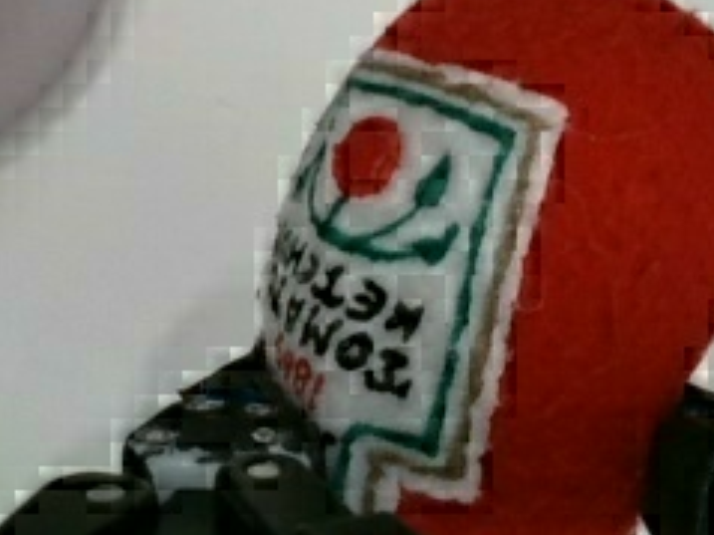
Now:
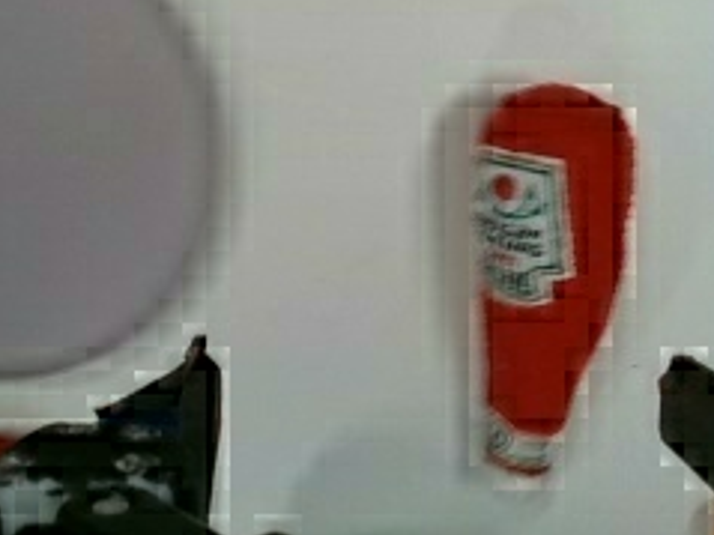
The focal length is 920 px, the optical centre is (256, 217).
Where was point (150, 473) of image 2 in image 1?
on the gripper
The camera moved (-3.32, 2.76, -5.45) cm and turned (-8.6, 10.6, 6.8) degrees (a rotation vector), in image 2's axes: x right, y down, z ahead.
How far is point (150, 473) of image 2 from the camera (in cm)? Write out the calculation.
Match in image 1: it moves with the camera, so can't triangulate
Depth by eye ≈ 11.3 cm
